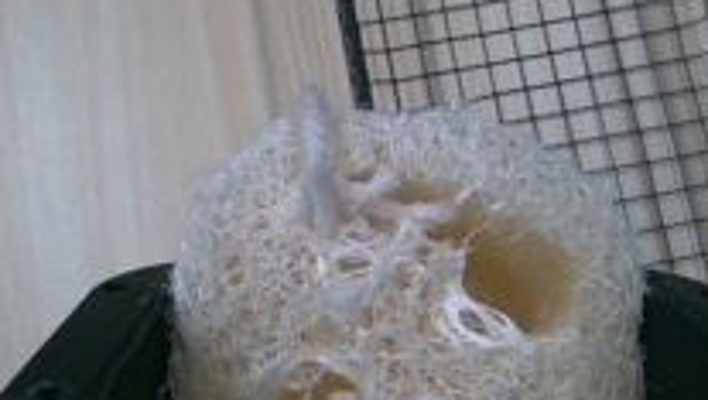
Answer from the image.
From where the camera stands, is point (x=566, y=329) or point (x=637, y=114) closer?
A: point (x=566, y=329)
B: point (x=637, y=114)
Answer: A: point (x=566, y=329)
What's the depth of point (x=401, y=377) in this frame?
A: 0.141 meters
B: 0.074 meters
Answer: B: 0.074 meters
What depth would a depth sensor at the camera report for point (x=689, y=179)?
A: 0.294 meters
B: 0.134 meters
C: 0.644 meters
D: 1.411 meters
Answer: A: 0.294 meters
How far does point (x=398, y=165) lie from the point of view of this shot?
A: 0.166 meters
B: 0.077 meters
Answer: B: 0.077 meters
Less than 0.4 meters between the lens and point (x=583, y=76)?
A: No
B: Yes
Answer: B: Yes
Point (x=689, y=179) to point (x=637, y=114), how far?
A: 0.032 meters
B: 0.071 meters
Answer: A: 0.032 meters
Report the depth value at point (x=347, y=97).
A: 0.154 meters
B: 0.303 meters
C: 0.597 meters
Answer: B: 0.303 meters
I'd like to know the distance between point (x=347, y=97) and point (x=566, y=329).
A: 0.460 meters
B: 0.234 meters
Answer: B: 0.234 meters
